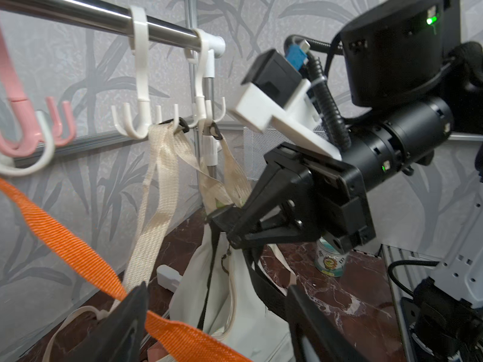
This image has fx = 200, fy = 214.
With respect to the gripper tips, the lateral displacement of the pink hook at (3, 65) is 14.6 centimeters to the left.
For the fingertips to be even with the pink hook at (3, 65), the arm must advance 9.5 centimeters.
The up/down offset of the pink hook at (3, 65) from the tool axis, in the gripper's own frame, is 9.1 centimeters up.
